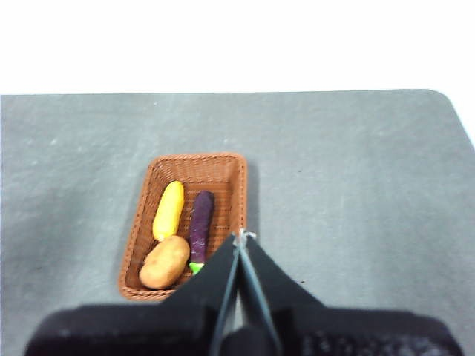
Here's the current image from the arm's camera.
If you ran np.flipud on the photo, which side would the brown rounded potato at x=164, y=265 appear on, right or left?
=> left
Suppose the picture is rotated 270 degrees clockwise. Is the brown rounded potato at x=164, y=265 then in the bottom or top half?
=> bottom
